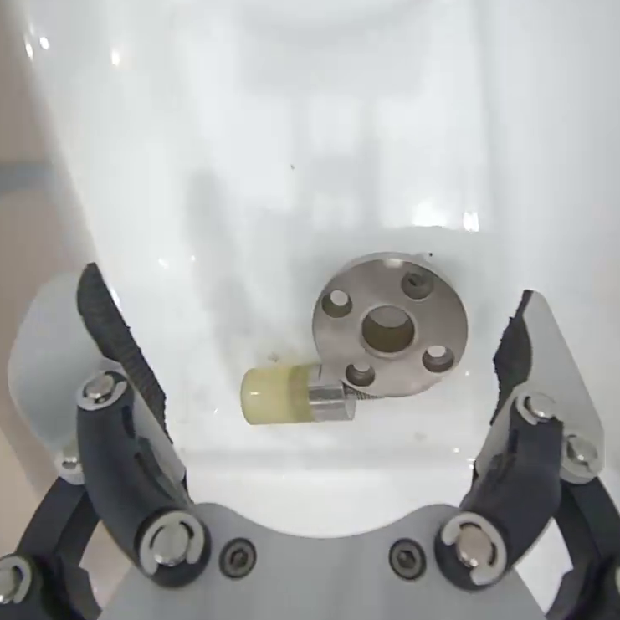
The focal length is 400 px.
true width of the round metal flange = 5.6 centimeters
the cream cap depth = 17.0 centimeters
